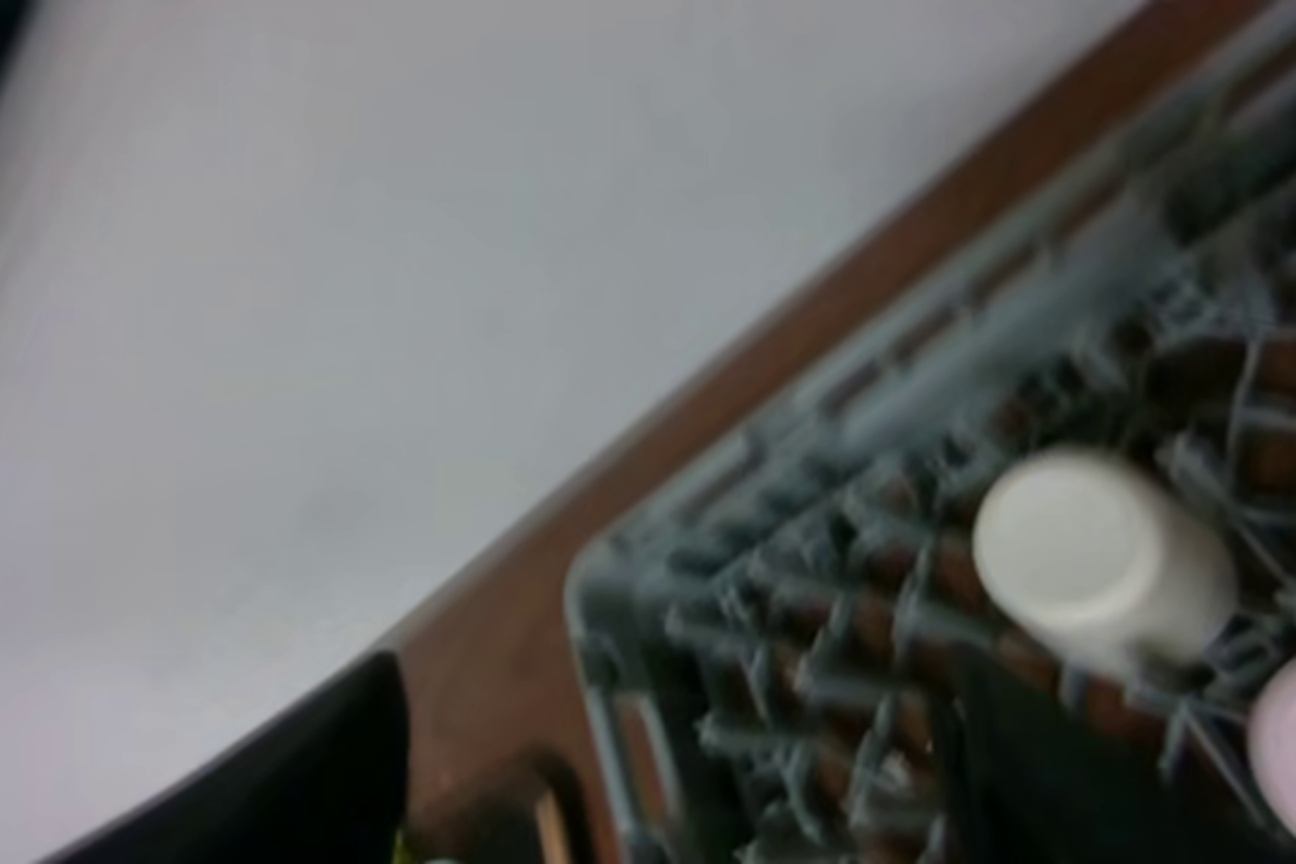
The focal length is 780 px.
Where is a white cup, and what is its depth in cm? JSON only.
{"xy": [1105, 565], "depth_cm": 24.1}
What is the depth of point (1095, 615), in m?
0.242
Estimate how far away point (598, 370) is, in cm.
51.0
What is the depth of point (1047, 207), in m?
0.306
